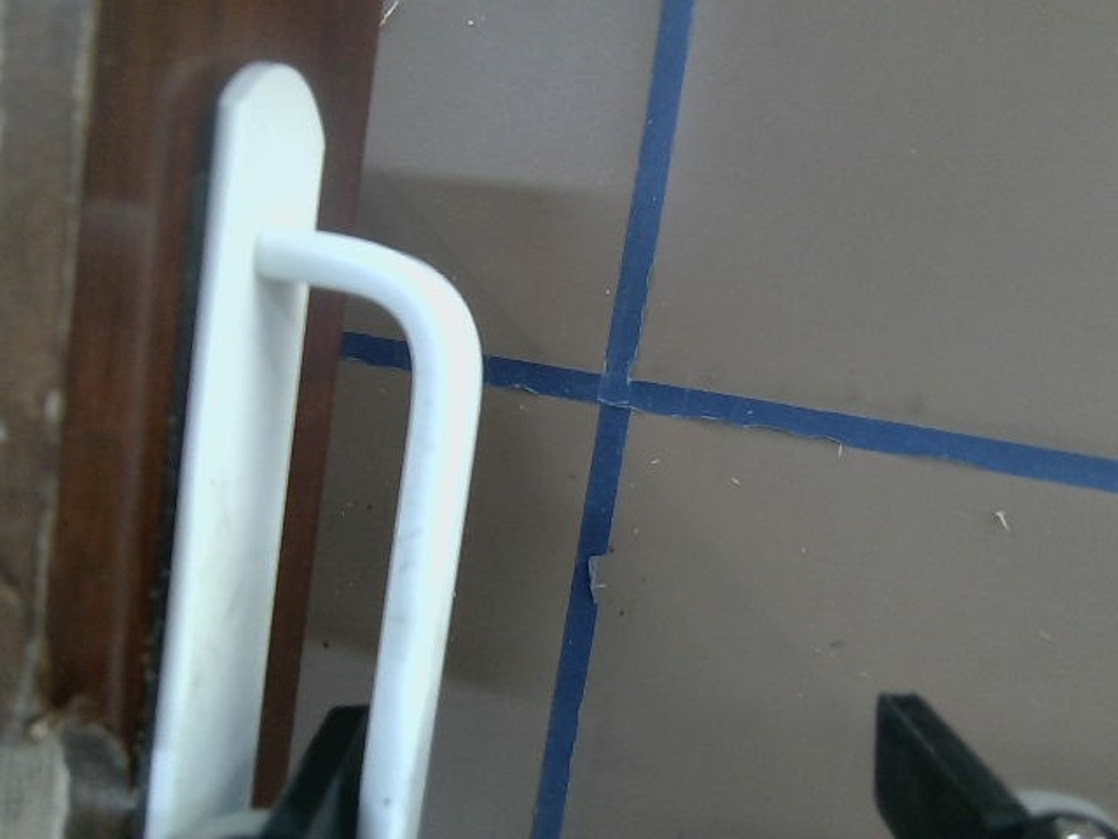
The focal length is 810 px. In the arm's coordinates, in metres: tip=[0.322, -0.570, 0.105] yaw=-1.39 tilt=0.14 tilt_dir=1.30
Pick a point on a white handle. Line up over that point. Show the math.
White handle: at (262, 236)
Going straight down, the gripper lands at: (643, 585)
Error right in the image ~ -0.045 m
Error up in the image ~ 0.087 m
Image right, in the arm's axes = (cos(yaw), sin(yaw)) = (cos(-1.39), sin(-1.39)) = (0.180, -0.984)
Image up, in the arm's axes = (-sin(yaw), cos(yaw)) = (0.984, 0.180)
Move = error right * image right + error up * image up = -0.045 * (0.180, -0.984) + 0.087 * (0.984, 0.180) = (0.078, 0.060) m
Goal = tip + move = (0.322, -0.570) + (0.078, 0.060) = (0.400, -0.510) m
Length of the move = sqrt(0.078**2 + 0.060**2) = 0.098 m
Lined up to begin with (within 0.02 m)? 0.098 >= 0.02, so no
